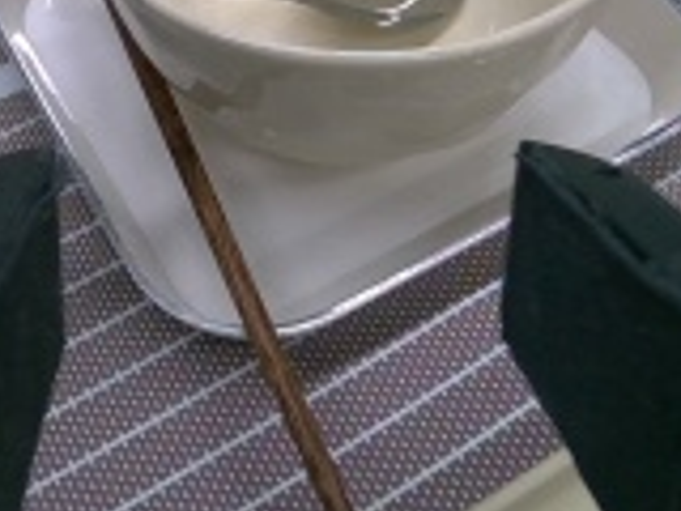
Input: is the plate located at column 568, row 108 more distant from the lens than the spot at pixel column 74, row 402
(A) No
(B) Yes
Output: (B) Yes
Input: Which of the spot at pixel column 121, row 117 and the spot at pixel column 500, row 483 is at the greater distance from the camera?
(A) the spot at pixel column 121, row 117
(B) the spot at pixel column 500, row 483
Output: (A) the spot at pixel column 121, row 117
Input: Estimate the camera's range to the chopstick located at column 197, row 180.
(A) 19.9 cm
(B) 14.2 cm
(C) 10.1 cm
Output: (A) 19.9 cm
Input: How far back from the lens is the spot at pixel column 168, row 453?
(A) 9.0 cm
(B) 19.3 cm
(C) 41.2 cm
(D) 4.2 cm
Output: (B) 19.3 cm
